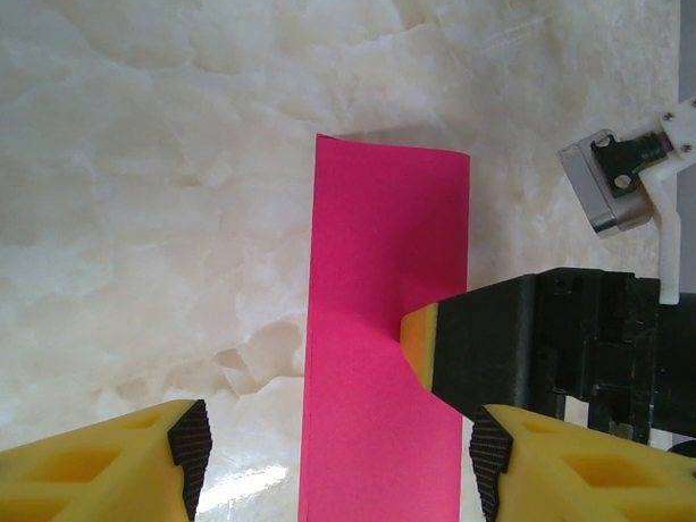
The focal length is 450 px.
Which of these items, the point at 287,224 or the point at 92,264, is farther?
the point at 287,224

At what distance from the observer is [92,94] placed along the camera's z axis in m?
0.142

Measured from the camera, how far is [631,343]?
15.0 centimetres

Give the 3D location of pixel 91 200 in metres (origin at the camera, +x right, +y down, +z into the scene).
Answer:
(-0.083, -0.020, 0.142)

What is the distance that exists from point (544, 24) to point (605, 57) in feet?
0.384

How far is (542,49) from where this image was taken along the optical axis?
334mm

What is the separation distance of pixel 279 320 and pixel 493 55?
22.6 cm

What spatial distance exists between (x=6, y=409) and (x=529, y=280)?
171mm

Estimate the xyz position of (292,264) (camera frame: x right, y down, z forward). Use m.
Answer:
(-0.024, 0.002, 0.194)

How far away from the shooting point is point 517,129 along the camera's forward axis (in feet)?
1.023

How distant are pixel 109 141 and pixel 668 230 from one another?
0.663 feet

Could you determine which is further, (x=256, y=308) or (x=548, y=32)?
(x=548, y=32)

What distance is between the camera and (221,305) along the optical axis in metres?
0.173

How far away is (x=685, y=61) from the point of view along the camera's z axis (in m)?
0.603

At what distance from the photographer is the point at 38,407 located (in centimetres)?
13.4

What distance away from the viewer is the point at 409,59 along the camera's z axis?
0.239m

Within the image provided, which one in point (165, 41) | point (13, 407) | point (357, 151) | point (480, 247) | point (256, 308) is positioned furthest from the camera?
point (480, 247)

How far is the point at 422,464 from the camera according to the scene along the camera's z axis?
250 millimetres

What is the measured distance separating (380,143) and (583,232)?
246mm

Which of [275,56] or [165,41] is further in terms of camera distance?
[275,56]

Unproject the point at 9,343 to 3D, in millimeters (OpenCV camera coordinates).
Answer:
(-101, 24, 129)

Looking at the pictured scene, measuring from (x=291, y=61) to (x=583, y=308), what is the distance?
151mm

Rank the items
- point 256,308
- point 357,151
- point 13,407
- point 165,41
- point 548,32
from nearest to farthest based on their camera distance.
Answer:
point 13,407 → point 165,41 → point 256,308 → point 357,151 → point 548,32
